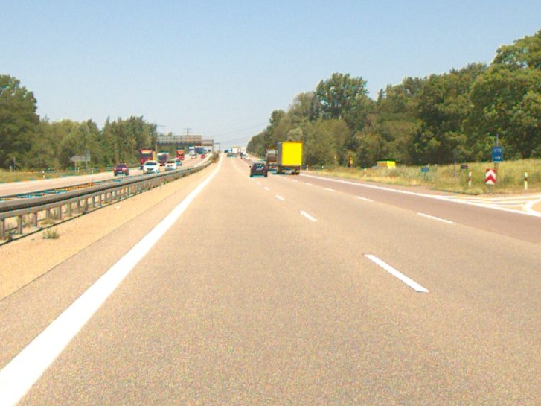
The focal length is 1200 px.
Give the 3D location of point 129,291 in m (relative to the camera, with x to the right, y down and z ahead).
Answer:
(-1.68, 1.01, 14.36)

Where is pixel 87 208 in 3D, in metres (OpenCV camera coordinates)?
(-5.36, 0.16, 35.10)

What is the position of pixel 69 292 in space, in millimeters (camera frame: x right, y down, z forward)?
(-2372, 1003, 14214)

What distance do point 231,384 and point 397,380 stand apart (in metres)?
1.21

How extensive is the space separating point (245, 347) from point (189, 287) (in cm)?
484

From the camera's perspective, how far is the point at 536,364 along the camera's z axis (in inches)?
374

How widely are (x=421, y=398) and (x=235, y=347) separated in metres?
2.55

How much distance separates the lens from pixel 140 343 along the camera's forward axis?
10.3 metres

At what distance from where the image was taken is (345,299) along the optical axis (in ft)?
45.5

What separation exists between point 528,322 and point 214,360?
393 cm

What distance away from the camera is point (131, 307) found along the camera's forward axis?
42.3 feet

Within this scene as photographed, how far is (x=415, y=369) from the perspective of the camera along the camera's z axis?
921 centimetres

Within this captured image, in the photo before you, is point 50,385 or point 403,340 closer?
point 50,385

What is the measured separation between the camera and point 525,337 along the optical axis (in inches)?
432

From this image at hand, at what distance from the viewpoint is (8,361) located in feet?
30.5

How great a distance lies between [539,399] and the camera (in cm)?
812

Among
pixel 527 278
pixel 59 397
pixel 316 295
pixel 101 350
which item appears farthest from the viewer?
pixel 527 278

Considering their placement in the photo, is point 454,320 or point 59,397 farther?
point 454,320

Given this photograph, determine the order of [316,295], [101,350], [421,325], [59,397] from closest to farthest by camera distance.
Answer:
1. [59,397]
2. [101,350]
3. [421,325]
4. [316,295]

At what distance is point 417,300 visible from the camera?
13904 millimetres

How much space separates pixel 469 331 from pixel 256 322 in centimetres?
205

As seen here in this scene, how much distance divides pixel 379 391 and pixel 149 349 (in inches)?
97.9

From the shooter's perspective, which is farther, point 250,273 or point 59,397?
point 250,273
